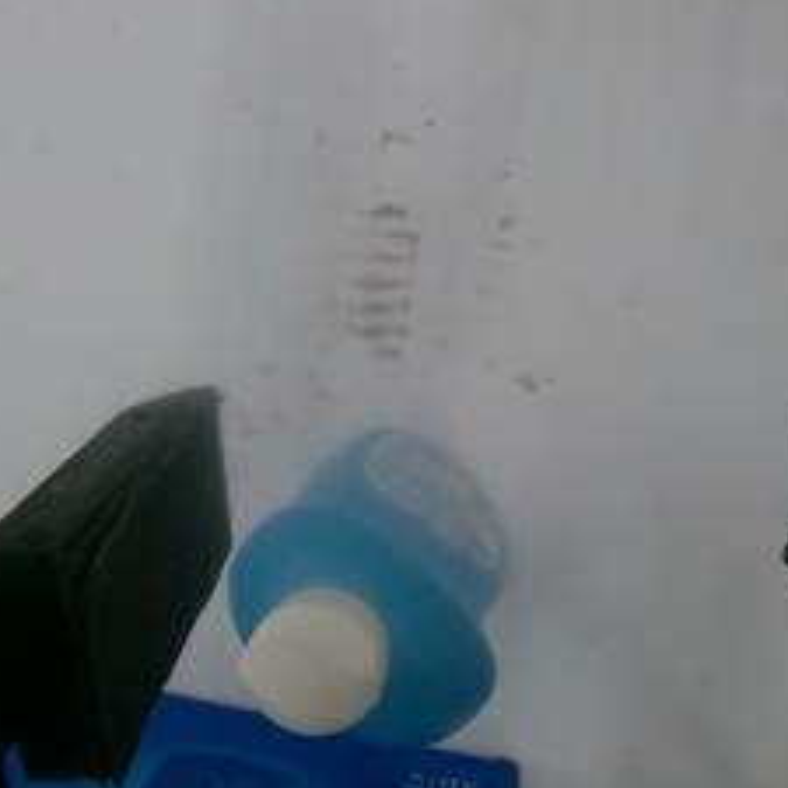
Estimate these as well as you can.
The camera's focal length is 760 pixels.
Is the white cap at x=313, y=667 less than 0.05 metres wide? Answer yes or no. yes
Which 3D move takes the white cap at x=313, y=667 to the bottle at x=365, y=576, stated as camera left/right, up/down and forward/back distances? right: 0.010 metres, then up: 0.014 metres, then forward: 0.026 metres
